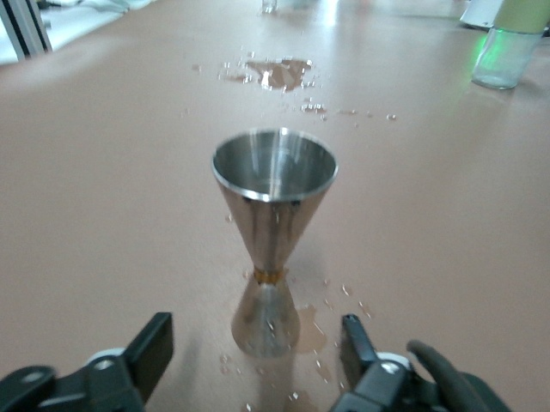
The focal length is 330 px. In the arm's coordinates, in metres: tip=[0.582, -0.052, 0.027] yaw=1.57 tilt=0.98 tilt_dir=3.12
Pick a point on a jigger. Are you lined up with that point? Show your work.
Jigger: pixel (276, 173)
Spot straight below the gripper: (256, 335)
Error right in the picture ≈ 0.008 m
Error up in the picture ≈ 0.035 m
Picture right, in the arm's axes = (cos(yaw), sin(yaw)) = (cos(1.57), sin(1.57)) = (0.001, 1.000)
Picture up, in the arm's axes = (-sin(yaw), cos(yaw)) = (-1.000, 0.001)
Move = error right × picture right + error up × picture up = 0.008 × (0.001, 1.000) + 0.035 × (-1.000, 0.001) = (-0.035, 0.008) m
New position = tip + move = (0.582, -0.052) + (-0.035, 0.008) = (0.547, -0.044) m
Distance to move = √((-0.035)² + 0.008²) = 0.036 m
Lined up (within 0.02 m)? 0.036 ≥ 0.02, so no
